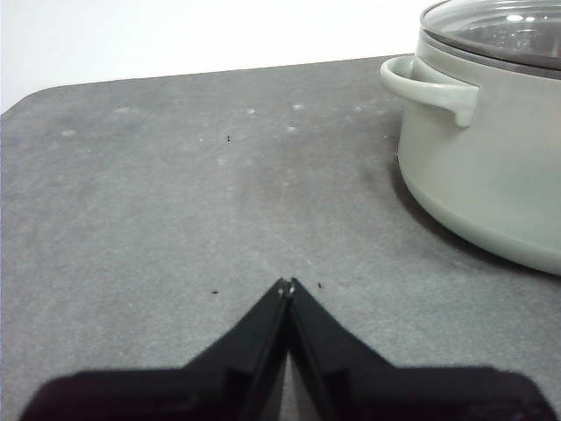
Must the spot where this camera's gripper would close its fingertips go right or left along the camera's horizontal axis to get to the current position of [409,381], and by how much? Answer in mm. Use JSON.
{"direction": "right", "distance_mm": 17}

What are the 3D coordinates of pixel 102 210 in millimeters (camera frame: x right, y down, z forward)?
(-168, 0, 363)

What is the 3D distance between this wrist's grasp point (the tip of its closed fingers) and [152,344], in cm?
14.6

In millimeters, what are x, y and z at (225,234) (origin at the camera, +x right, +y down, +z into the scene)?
(-50, 19, 324)

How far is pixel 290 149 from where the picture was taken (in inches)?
17.37

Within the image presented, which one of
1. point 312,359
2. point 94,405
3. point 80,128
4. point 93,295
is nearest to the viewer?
point 94,405

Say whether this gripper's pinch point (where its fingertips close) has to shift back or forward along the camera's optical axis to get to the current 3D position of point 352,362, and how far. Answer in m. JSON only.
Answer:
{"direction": "back", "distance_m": 0.053}

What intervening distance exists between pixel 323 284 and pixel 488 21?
10.42 inches

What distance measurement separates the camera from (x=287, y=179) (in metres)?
0.390

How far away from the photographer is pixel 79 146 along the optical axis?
1.575 ft

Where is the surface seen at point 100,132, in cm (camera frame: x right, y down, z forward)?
(-23.7, -10.0, 50.9)

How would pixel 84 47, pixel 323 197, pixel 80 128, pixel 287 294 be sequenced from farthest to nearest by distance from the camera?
pixel 84 47 → pixel 80 128 → pixel 323 197 → pixel 287 294

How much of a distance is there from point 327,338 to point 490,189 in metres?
0.195

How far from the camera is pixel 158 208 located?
361 millimetres

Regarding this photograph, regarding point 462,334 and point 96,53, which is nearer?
point 462,334

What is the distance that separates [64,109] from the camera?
591 millimetres

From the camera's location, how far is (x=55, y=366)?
234mm

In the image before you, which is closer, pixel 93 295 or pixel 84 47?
pixel 93 295

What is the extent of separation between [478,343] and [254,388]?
0.196 m

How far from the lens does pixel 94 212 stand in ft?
1.185

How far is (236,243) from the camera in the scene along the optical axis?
0.314 m

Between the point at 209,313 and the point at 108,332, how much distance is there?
0.063 m

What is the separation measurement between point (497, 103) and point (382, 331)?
0.475 feet

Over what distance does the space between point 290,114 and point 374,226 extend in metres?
0.254

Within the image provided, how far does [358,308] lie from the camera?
254 millimetres

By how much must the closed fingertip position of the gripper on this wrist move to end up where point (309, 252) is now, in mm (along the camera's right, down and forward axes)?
(18, 4, 168)
